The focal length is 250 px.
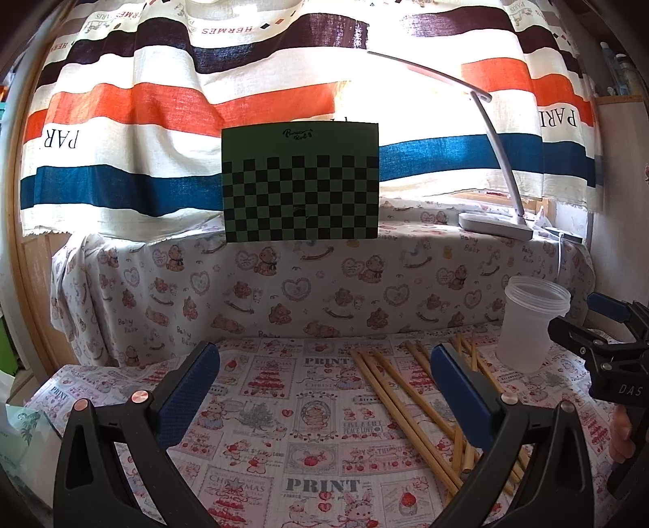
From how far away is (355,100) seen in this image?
365 mm

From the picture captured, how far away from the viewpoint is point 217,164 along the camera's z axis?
309 mm

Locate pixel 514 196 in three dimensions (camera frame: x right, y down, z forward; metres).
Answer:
(0.313, -0.122, 0.306)

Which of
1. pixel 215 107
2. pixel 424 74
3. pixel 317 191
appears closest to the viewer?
pixel 317 191

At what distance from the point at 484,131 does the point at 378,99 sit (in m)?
0.200

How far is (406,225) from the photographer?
0.370 m

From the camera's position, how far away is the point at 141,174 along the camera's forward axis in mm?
274

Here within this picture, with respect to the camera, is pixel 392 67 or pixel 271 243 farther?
pixel 392 67

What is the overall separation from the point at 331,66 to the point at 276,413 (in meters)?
0.471

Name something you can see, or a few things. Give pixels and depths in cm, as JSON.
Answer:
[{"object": "translucent plastic cup", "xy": [531, 322], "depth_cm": 20.5}, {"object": "striped curtain", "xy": [170, 105], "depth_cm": 23.8}, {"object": "white desk lamp", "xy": [494, 225], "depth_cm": 31.2}, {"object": "green checkered box", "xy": [300, 183], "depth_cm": 25.3}]

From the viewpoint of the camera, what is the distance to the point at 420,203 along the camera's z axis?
1.317 feet

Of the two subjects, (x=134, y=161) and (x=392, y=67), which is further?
(x=392, y=67)

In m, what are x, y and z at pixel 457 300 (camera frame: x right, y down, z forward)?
(0.201, 0.044, 0.333)

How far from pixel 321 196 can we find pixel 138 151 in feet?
0.925

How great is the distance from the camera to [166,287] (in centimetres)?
30.8

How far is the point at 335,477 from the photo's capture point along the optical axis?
0.140m

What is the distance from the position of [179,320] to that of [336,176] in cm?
29.2

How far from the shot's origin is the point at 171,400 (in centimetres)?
6.3
